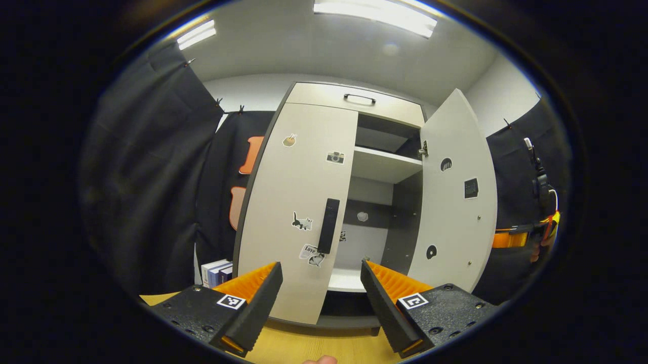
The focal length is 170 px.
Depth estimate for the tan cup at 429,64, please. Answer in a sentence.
This image doesn't seem to have a tan cup in it.
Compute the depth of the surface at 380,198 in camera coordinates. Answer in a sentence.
The camera is 27.8 inches from the surface at 380,198.
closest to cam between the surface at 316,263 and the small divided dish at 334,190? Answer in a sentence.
I can't spot any small divided dish.
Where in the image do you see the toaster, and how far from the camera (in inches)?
This image doesn't seem to have a toaster in it.
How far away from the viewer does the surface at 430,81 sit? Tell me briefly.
Approximately 52.8 inches.
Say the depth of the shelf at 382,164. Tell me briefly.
About 20.0 inches.
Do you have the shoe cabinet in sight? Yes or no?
yes
